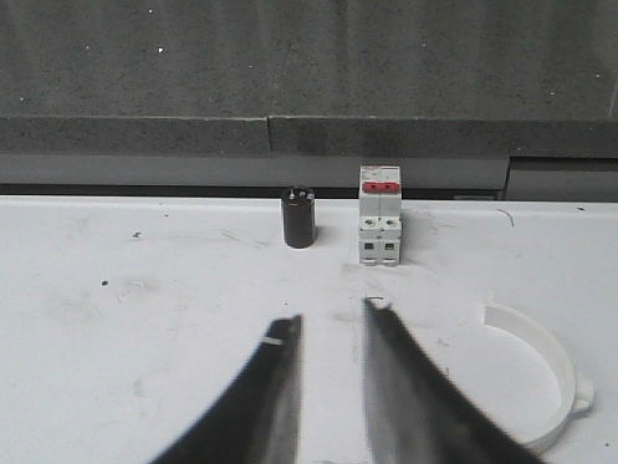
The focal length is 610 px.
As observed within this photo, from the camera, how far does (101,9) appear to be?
78.2 cm

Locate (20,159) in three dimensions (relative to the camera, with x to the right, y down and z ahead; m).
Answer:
(-0.288, -0.073, 0.620)

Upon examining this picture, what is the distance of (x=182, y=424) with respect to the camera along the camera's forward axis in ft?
1.405

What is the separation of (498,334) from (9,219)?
18.43 inches

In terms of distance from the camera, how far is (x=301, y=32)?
695 millimetres

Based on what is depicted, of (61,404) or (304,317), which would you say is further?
(304,317)

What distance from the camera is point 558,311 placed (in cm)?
48.5

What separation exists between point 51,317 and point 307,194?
0.231 m

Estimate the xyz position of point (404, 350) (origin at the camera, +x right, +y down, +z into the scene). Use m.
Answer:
(0.015, 0.018, 0.097)

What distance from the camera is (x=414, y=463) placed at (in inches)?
2.80

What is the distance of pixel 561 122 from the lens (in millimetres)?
522

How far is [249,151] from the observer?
1.894 feet

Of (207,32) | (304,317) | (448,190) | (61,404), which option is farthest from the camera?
(207,32)

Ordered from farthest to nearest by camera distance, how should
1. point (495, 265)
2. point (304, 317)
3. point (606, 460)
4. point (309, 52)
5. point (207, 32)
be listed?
1. point (207, 32)
2. point (309, 52)
3. point (495, 265)
4. point (304, 317)
5. point (606, 460)

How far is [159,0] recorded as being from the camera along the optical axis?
797 mm

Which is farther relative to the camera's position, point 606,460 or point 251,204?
point 251,204

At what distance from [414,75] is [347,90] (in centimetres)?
7.3

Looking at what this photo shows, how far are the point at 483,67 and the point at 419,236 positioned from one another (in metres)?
0.190

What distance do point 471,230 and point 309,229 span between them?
15.1cm

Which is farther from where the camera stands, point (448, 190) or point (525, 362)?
point (448, 190)

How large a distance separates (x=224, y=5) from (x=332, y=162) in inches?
12.46

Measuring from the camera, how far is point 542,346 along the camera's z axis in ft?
1.490

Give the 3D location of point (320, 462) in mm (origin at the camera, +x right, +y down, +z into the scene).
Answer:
(7, 146, 403)
